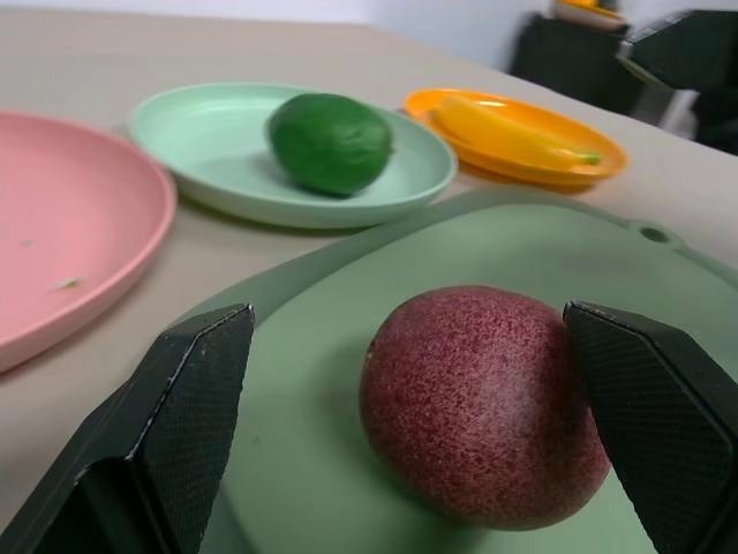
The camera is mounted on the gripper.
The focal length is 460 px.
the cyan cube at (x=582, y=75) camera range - no cyan cube visible
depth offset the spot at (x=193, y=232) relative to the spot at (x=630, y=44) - 38 mm
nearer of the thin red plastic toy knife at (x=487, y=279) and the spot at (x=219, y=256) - not in frame
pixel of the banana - (x=507, y=132)
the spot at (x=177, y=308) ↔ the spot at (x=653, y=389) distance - 158 mm
